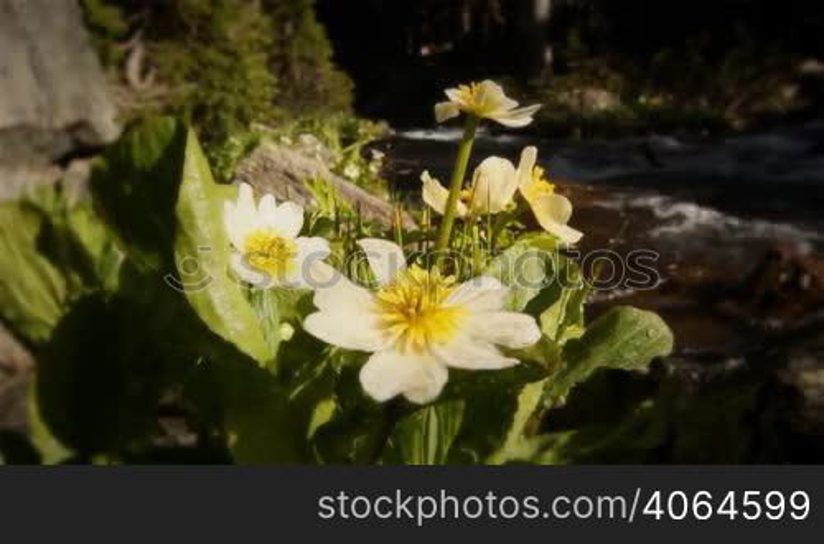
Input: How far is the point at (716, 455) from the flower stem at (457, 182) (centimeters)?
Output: roughly 7.5 cm
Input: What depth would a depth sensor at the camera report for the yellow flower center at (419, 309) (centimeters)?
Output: roughly 19.2 cm
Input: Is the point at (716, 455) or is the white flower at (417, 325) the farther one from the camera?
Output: the point at (716, 455)
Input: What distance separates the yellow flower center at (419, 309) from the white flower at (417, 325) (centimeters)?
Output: roughly 0.3 cm
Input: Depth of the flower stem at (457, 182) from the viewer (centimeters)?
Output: roughly 21.4 cm
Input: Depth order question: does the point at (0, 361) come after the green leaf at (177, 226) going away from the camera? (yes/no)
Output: yes
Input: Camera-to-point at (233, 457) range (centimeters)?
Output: roughly 21.3 cm
